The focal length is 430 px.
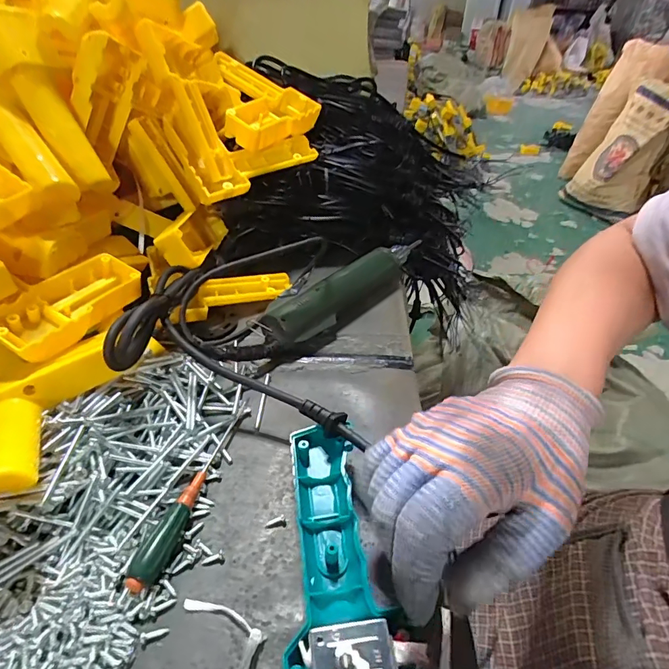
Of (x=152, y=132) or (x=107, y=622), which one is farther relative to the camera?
(x=152, y=132)

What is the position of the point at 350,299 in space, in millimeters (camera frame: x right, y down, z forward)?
(17, -37, 446)

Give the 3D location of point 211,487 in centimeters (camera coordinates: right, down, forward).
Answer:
(-8.6, 10.7, 29.8)

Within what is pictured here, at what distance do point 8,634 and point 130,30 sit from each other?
468 millimetres

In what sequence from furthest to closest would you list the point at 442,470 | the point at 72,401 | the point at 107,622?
the point at 72,401 > the point at 107,622 > the point at 442,470

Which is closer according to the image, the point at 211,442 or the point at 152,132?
the point at 211,442

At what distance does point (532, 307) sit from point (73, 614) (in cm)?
110.8

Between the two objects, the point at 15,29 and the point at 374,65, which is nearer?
the point at 15,29

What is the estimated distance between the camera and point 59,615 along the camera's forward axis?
0.739ft

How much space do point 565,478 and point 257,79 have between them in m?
0.51

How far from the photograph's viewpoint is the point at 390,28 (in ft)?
1.99

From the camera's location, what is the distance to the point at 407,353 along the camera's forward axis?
0.41 metres

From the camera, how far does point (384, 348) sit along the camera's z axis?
1.371 ft

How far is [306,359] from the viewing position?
1.309 feet

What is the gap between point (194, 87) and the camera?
43.6cm

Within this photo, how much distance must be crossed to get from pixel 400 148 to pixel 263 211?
0.804 ft

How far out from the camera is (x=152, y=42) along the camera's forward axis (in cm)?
38.4

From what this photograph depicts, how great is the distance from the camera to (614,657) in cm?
25.6

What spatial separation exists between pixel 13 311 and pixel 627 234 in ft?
1.53

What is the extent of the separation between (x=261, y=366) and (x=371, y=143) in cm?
36.8

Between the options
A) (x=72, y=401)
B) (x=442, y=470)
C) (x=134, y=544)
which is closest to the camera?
(x=442, y=470)

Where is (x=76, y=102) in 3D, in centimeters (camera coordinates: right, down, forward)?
(-22.7, -20.4, 37.5)

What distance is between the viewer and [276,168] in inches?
18.86
